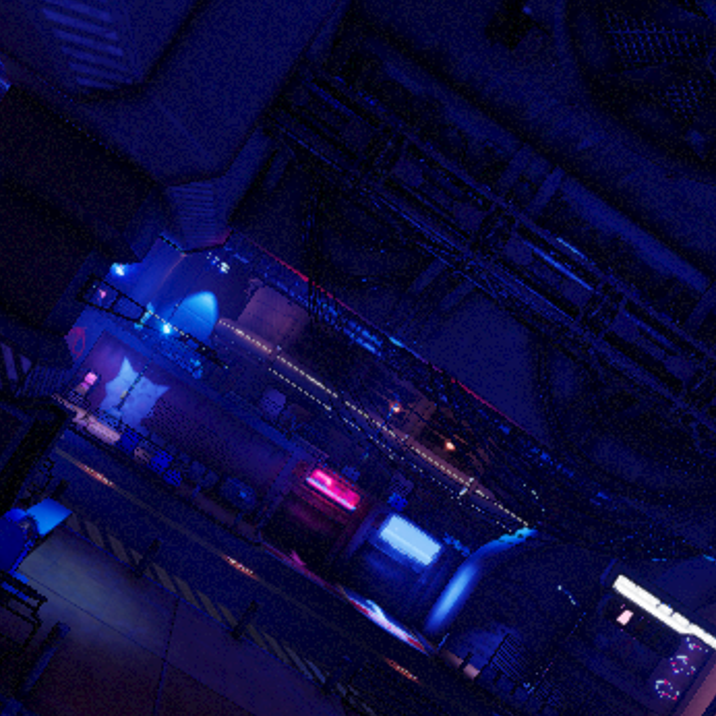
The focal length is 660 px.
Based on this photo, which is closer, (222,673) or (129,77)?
(129,77)

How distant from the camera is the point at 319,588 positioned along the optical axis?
29540 millimetres

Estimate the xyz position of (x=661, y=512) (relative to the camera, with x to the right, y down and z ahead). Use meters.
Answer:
(7.48, 3.99, 17.48)

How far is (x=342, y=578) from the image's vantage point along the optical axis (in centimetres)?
3647

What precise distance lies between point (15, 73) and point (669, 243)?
511 inches

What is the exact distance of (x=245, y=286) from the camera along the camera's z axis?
178 feet

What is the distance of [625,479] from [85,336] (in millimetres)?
26846

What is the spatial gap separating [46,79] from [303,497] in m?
29.0

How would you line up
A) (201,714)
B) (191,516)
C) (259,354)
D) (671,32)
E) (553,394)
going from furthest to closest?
(259,354) → (191,516) → (553,394) → (201,714) → (671,32)

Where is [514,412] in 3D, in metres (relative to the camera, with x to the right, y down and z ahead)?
(3.71, 1.44, 16.83)

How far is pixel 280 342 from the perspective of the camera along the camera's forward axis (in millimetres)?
41576

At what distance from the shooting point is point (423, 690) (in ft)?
78.6

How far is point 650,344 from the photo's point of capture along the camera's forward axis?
13397mm

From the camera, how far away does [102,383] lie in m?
33.8

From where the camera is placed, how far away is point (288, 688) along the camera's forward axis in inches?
583

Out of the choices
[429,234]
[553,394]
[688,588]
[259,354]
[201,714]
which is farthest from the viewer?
[259,354]

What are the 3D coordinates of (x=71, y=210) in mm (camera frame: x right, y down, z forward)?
(-5140, -2593, 11492)

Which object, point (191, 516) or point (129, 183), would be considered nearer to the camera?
point (129, 183)

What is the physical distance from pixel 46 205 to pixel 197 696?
9.38 meters

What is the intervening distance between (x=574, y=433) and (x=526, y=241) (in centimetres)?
601

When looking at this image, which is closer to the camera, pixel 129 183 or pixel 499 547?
pixel 129 183

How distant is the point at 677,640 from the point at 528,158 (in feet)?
49.4

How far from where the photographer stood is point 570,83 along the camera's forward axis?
10.5 metres
